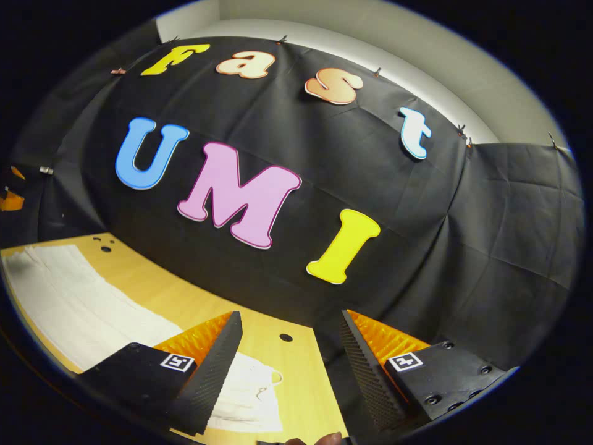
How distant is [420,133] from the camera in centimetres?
66.6

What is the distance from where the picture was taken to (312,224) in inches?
26.37

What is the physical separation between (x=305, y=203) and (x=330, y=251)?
0.210 meters

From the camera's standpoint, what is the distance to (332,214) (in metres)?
0.670

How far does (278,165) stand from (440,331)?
921mm

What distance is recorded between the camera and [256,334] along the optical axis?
58.3 cm

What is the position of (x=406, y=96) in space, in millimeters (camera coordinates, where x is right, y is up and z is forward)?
(525, 684, 649)

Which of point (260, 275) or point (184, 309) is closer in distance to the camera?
point (184, 309)

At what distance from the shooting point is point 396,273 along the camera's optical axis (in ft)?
2.384

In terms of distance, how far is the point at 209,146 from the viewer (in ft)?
1.902

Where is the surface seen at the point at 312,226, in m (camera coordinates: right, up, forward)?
(0.056, -0.015, 0.672)

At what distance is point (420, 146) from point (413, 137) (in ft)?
0.180

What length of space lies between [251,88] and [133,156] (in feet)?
1.797

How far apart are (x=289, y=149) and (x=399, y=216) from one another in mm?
489

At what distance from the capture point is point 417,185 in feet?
2.239

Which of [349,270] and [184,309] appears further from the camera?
[349,270]

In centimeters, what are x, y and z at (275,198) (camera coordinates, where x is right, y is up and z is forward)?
(-6.9, 8.7, 63.6)

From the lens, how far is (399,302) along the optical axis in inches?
27.27

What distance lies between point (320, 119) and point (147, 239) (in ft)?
2.769

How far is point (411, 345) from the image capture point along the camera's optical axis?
76 millimetres
